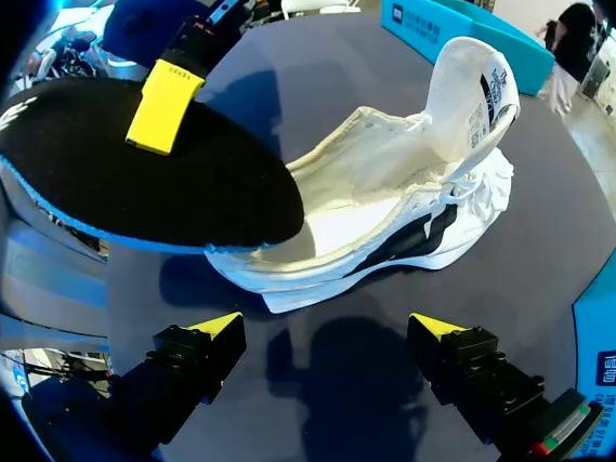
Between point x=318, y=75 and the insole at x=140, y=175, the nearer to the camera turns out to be the insole at x=140, y=175.
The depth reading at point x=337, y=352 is 18 centimetres.
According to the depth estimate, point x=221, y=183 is 8 centimetres from the camera.
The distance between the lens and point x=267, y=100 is 32 centimetres.
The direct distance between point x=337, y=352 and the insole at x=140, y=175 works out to 19 centimetres.
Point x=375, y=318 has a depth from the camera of 18 centimetres.
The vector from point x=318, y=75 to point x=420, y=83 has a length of 18 centimetres.
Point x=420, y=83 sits 29 centimetres from the camera.
